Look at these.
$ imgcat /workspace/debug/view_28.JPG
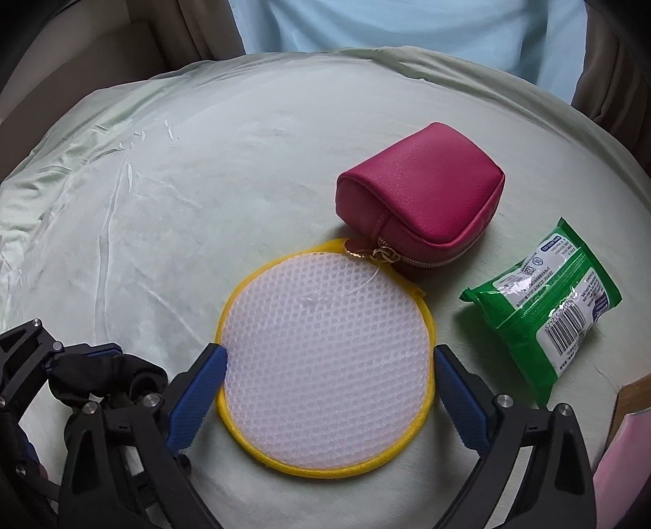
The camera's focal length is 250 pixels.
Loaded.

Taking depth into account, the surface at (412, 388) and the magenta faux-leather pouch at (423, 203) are 0.076 metres apart.
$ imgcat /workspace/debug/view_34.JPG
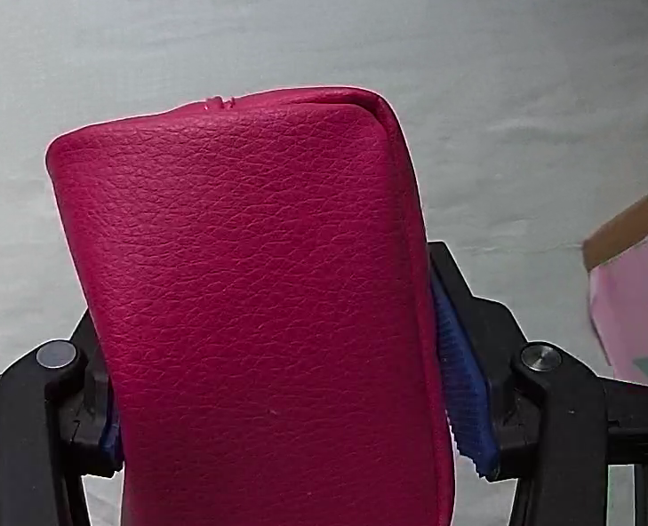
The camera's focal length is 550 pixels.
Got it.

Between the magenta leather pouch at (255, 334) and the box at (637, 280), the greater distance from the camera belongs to the box.
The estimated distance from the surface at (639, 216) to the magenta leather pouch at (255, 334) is 0.313 metres.
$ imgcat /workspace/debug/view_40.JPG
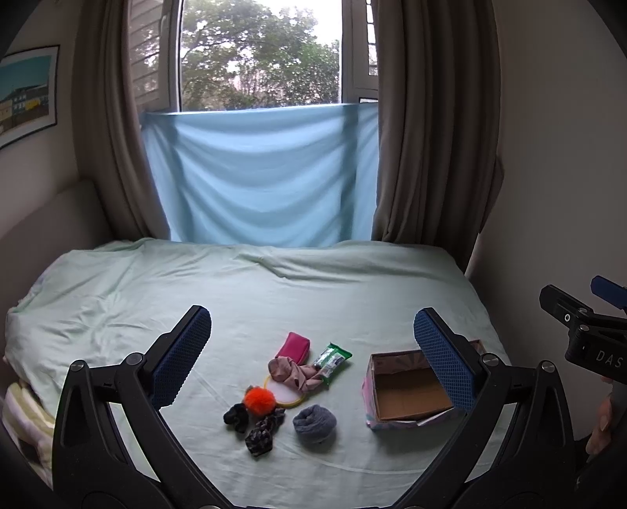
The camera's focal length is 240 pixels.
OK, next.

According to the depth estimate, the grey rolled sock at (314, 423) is 0.397 metres from the camera.
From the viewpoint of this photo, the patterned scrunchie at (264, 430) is 0.397 metres away.
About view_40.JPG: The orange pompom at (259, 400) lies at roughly 0.442 metres from the camera.
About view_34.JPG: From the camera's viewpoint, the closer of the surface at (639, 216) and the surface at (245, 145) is the surface at (245, 145).
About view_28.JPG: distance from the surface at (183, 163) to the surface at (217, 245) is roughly 0.134 metres
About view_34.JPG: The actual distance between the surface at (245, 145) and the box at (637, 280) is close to 0.327 metres.
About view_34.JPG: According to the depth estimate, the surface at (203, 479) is 0.084 metres from the camera.
